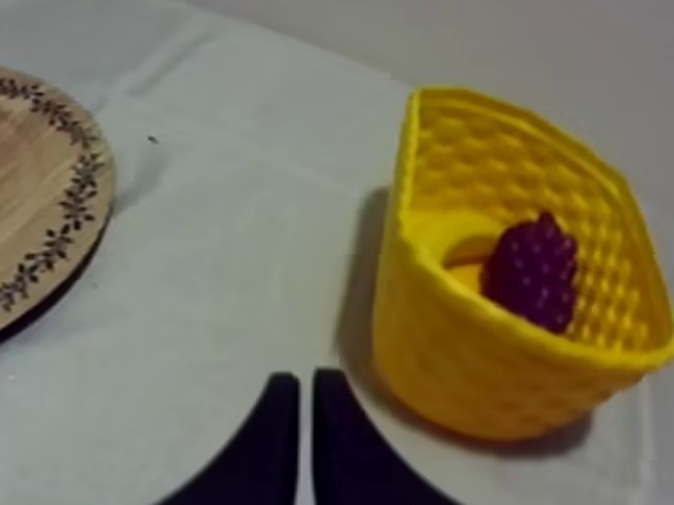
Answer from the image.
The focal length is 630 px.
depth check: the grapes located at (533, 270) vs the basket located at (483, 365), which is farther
the grapes

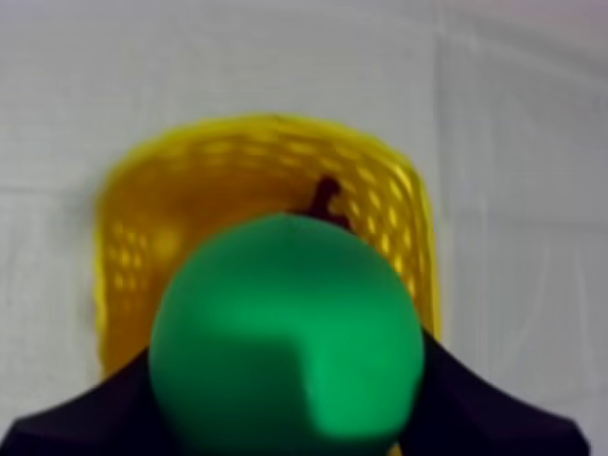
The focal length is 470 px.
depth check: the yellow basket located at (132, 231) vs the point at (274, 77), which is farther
the point at (274, 77)

